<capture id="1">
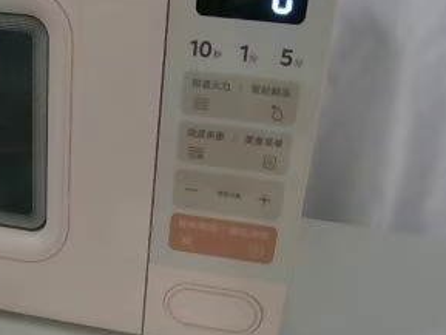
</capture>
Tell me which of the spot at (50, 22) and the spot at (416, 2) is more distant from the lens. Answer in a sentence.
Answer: I think the spot at (416, 2).
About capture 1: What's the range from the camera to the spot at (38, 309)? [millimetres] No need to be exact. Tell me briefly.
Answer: Somewhere near 368 mm.
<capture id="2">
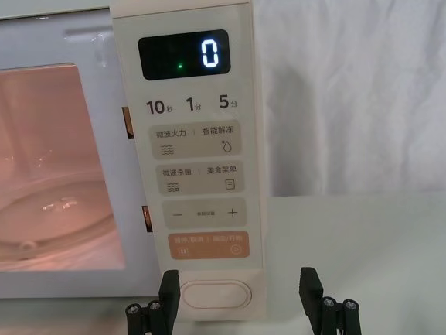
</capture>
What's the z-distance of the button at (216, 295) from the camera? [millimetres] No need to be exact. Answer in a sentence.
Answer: It's roughly 237 mm from the lens.
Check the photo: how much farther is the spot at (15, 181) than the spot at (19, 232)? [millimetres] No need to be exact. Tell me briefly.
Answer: Around 149 mm, I think.
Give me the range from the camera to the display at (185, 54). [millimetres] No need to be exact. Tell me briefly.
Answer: 178 mm, roughly.
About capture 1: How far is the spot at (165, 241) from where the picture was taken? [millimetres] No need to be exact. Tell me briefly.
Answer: About 343 mm from the camera.
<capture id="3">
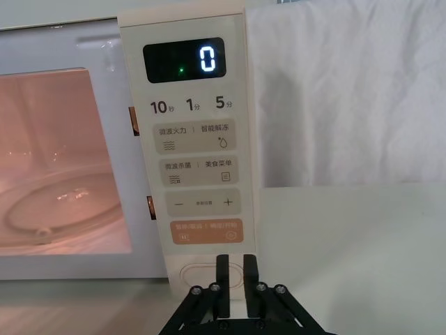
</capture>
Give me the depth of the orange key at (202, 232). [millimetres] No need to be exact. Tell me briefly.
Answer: Roughly 224 mm.
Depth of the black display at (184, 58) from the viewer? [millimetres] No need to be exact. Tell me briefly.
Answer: Depth: 176 mm.
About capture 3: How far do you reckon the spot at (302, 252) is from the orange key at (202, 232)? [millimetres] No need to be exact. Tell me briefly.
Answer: Roughly 156 mm in a straight line.
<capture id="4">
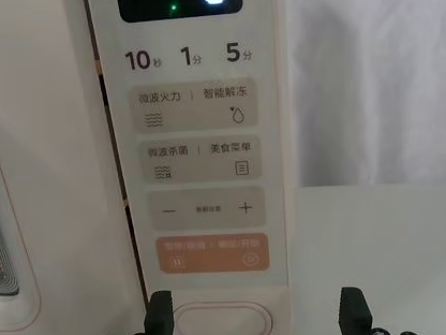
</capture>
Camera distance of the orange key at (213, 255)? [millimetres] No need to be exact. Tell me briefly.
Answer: 223 mm from the camera.
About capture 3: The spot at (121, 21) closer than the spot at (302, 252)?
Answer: Yes
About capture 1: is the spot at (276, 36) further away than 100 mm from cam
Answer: Yes
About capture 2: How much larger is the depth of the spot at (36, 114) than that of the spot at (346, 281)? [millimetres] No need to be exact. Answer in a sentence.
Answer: My estimate is 215 mm.
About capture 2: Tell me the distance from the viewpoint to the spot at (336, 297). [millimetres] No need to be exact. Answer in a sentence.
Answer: Its depth is about 280 mm.
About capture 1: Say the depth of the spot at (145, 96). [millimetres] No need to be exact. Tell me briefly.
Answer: Close to 319 mm.
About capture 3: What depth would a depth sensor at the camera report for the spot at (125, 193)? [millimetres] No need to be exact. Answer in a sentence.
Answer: The camera is 217 mm from the spot at (125, 193).
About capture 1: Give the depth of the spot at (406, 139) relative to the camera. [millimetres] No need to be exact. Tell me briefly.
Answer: 658 mm or so.
